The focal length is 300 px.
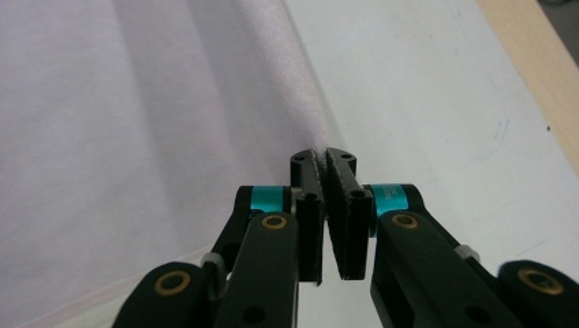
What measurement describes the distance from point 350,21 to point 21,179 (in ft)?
0.874

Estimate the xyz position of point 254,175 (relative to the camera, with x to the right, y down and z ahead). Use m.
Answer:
(-0.024, 0.008, 0.210)

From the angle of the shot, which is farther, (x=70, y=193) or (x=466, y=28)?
(x=466, y=28)

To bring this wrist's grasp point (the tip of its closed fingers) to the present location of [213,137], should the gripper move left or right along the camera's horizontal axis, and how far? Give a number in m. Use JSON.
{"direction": "left", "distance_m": 0.063}

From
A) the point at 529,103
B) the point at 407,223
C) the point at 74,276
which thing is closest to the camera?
the point at 407,223

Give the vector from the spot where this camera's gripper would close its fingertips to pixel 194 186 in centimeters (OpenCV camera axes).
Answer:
(-7.4, 0.9, 9.4)

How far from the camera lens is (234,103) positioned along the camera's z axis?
0.722 ft

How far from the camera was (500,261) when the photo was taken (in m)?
0.208

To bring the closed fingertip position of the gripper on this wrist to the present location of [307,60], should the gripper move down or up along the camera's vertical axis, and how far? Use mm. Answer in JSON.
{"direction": "up", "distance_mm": 87}

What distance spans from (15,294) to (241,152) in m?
0.165

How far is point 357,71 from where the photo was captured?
23.3 centimetres

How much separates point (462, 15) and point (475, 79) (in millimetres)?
59

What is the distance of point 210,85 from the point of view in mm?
222

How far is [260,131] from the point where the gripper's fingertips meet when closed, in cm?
11.1

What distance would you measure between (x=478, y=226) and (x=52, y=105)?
318 millimetres

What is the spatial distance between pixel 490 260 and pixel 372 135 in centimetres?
12.1

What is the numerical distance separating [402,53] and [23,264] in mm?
306

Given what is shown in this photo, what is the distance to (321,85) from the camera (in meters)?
0.228

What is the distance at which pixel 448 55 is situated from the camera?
0.241 m

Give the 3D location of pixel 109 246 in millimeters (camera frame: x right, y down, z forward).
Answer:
(-118, 55, 194)

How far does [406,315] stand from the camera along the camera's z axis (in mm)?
65

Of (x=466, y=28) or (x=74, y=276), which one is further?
(x=466, y=28)

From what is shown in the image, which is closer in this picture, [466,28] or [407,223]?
[407,223]

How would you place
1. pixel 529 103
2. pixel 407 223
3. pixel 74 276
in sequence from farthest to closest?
pixel 529 103
pixel 74 276
pixel 407 223

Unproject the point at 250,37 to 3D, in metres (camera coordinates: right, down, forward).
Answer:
(-0.030, -0.099, 0.232)

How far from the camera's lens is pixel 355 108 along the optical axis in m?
0.226

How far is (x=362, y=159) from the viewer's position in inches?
8.62
